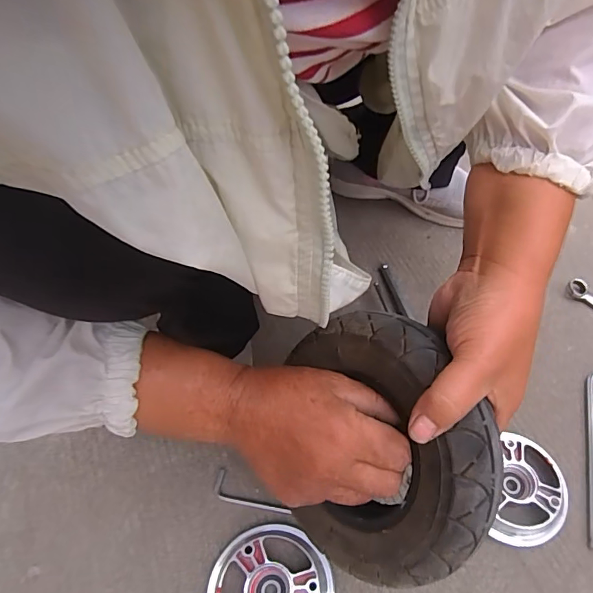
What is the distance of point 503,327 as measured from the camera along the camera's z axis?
0.779 ft

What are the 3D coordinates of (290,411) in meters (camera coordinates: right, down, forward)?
(-0.002, 0.071, 0.265)

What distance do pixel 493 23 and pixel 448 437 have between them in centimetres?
20.0

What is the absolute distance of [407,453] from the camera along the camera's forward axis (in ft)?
0.853

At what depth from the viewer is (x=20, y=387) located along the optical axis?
23.5 centimetres

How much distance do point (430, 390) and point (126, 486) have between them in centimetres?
34.3

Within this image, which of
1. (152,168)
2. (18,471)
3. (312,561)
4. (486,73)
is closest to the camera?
(152,168)

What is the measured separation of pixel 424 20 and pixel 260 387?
0.207 metres

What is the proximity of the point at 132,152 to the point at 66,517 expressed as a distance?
413 millimetres

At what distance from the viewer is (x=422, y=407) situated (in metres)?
0.233

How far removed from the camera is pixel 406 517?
0.842 feet

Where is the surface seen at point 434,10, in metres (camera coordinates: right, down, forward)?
(0.058, -0.115, 0.189)

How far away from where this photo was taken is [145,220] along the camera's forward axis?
14.1 centimetres

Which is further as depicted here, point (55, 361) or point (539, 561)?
point (539, 561)

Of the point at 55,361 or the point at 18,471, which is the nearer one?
the point at 55,361

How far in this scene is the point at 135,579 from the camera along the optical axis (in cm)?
38.6

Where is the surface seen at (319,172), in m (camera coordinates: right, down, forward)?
(0.009, -0.041, 0.154)

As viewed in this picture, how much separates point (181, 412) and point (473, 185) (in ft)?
0.774

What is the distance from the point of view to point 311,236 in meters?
0.183

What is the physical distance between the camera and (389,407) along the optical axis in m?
0.281

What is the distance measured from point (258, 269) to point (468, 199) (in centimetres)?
17.4

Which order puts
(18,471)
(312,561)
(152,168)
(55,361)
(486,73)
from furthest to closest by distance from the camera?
(18,471)
(312,561)
(55,361)
(486,73)
(152,168)

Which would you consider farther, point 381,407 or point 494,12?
point 381,407
